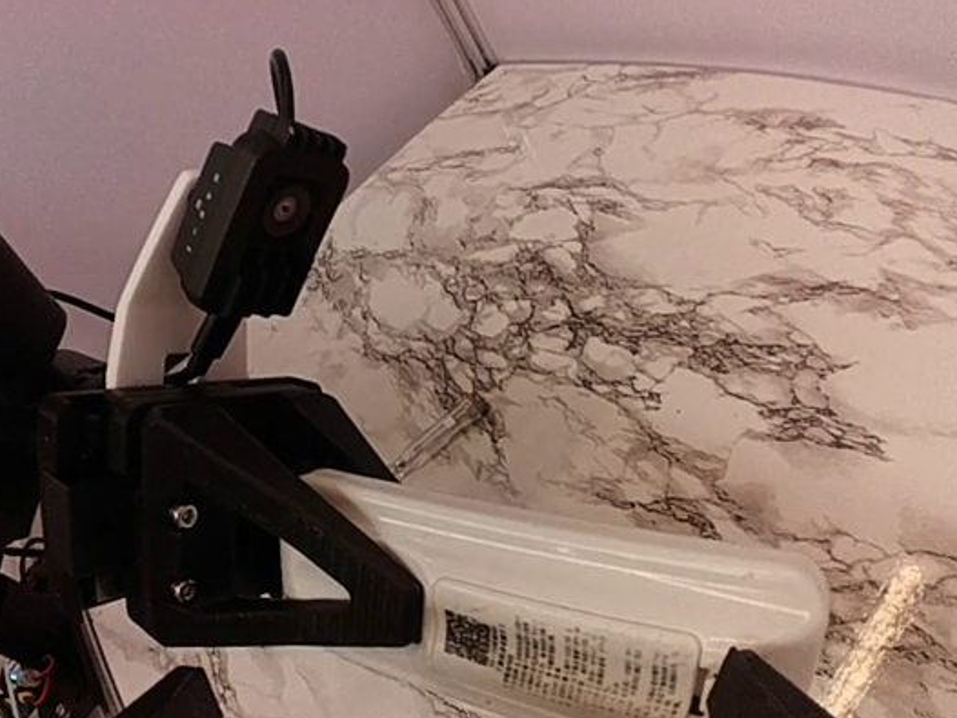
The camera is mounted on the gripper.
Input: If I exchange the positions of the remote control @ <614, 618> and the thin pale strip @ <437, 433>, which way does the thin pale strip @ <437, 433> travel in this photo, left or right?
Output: right
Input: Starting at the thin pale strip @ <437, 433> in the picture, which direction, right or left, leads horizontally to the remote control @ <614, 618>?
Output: right
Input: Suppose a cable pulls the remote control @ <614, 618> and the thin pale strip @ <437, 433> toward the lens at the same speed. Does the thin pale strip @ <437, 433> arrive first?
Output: no
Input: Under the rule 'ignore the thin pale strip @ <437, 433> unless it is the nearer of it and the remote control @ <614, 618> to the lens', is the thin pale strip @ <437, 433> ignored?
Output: yes
